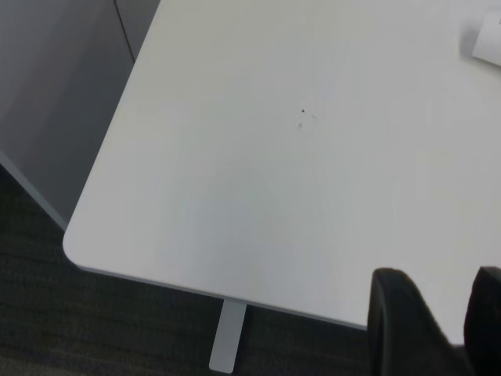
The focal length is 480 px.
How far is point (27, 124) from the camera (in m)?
0.817
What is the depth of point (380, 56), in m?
0.601
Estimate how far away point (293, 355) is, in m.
1.275
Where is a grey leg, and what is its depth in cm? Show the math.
Location: (225, 348)
Edges: (216, 334), (238, 339)
Span in pixels = √((238 − 216)² + (339 − 334)²) = 23 px
Real span ≈ 6.0 cm
Distance = focal length × real span ÷ span in pixels = 480 × 6.0 ÷ 23 = 125.2 cm
